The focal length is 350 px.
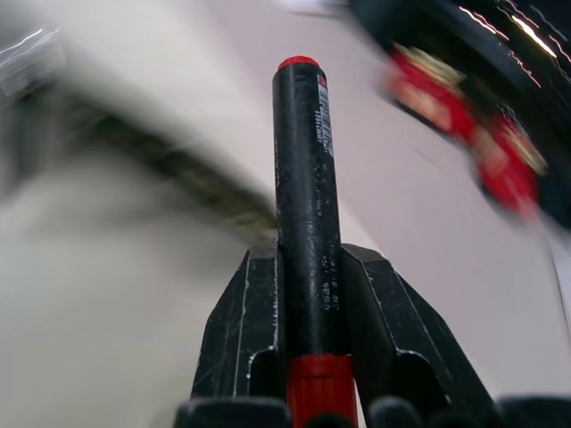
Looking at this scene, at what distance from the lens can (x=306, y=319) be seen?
81mm

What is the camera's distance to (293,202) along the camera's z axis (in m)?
0.098

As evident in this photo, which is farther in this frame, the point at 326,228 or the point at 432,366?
the point at 326,228

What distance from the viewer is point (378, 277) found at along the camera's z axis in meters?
0.074

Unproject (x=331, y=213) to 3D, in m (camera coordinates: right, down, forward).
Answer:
(0.014, 0.000, 0.097)

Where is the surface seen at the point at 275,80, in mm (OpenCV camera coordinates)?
(-2, -45, 118)

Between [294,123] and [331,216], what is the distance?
0.031 metres

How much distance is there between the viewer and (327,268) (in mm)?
88

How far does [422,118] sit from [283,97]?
0.547 metres

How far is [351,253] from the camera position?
8.8 centimetres

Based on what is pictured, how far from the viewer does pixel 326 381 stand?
76 mm

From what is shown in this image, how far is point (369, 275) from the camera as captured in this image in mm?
75

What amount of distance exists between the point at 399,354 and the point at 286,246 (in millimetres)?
41

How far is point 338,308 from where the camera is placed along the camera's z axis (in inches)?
3.30

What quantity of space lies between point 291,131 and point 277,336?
0.065 metres

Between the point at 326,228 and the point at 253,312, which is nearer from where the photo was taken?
the point at 253,312

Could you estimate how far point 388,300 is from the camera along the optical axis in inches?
2.63

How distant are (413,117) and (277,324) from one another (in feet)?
1.944

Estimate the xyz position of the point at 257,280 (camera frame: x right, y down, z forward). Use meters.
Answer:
(-0.005, 0.014, 0.075)

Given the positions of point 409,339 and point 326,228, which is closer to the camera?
point 409,339
